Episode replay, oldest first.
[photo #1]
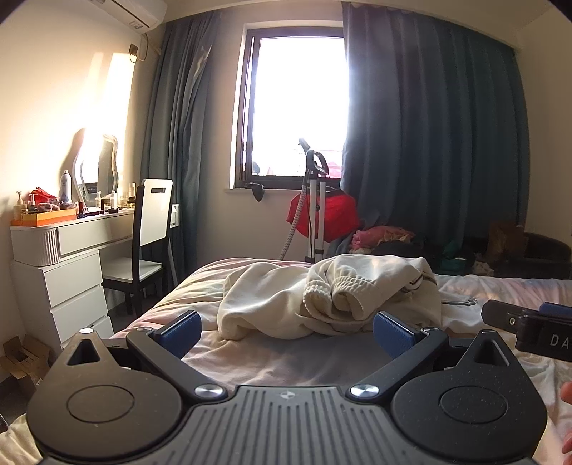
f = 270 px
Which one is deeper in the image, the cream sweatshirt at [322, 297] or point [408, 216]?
point [408, 216]
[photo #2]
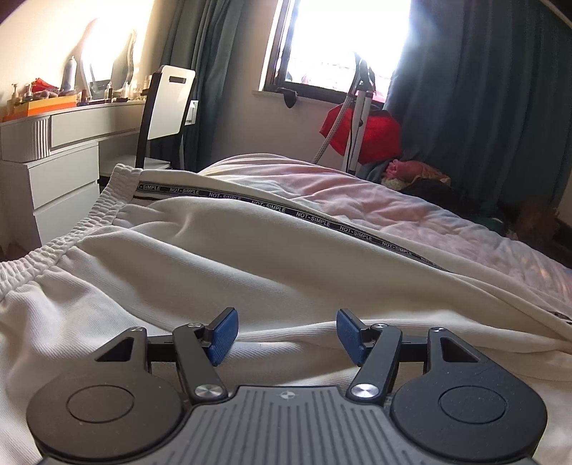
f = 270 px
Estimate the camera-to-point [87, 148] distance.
0.83 m
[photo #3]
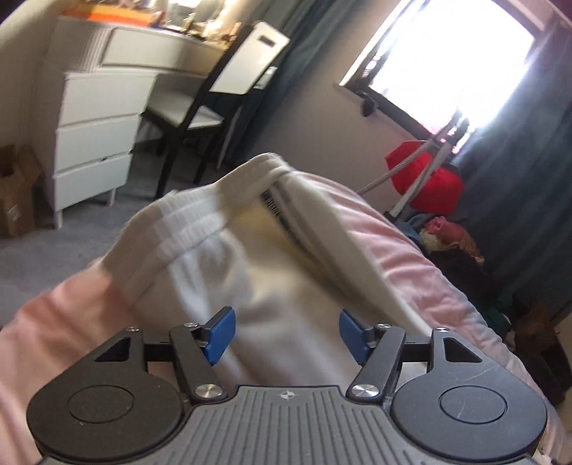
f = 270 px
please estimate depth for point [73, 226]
0.87 m
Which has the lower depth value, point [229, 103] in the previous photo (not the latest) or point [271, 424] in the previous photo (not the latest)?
point [271, 424] in the previous photo (not the latest)
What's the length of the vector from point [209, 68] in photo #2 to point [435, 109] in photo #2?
1.60 m
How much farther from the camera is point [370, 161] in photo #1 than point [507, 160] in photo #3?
0.61 m
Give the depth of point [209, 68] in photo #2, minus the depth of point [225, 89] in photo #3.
0.52 m
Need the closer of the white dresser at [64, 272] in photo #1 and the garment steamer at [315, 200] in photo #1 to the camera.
the white dresser
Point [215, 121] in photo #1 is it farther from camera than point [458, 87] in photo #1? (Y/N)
Y
